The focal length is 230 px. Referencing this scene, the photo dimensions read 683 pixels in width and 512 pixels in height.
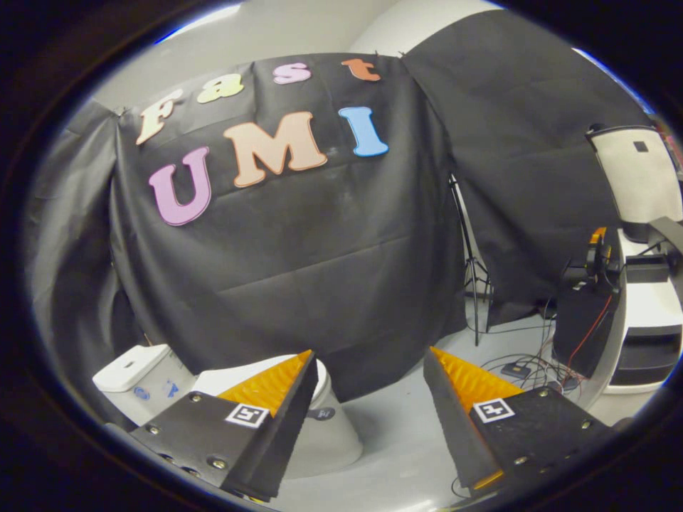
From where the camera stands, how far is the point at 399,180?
2.977 feet

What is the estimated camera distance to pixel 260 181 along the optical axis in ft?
2.76

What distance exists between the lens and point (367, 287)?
0.94 m

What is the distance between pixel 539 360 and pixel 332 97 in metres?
1.64

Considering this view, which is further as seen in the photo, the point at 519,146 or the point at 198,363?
the point at 198,363

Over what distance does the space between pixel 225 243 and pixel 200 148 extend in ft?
1.66

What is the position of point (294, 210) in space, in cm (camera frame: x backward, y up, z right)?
(-87.7, 20.3, -18.3)

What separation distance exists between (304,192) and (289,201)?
74 millimetres

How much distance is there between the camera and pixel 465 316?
46.21 inches

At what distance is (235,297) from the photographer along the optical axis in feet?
2.81

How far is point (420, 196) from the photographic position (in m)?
0.93

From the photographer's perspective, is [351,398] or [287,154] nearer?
[287,154]

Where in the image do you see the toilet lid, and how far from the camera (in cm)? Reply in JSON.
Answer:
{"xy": [245, 370], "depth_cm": 61.7}

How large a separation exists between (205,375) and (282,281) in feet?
1.66

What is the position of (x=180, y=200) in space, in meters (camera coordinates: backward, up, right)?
(-0.779, 0.267, -0.681)

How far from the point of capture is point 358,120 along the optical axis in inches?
34.81

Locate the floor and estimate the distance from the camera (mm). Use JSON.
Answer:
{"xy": [401, 427], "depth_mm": 661}

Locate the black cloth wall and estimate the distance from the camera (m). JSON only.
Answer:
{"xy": [309, 270], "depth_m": 0.900}

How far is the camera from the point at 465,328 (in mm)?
1226
